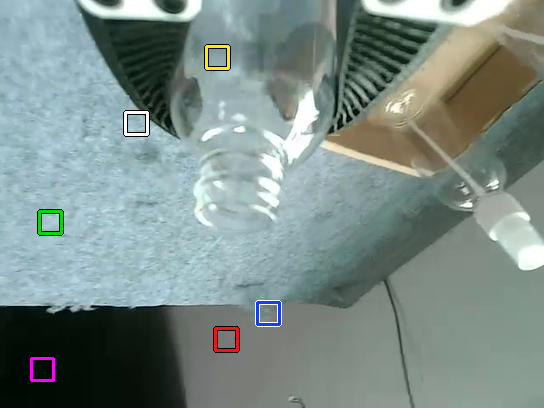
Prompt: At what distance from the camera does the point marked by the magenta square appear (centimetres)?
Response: 119.3 cm.

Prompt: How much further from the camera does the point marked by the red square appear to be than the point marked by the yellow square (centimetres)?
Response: 79.5 cm.

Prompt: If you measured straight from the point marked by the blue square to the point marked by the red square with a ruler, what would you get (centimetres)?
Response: 43.2 cm.

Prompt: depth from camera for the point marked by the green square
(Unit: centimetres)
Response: 28.2 cm.

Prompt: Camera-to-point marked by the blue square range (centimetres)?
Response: 50.4 cm.

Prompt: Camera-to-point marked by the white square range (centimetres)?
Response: 24.0 cm.

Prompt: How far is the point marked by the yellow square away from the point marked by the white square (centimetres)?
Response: 16.0 cm.

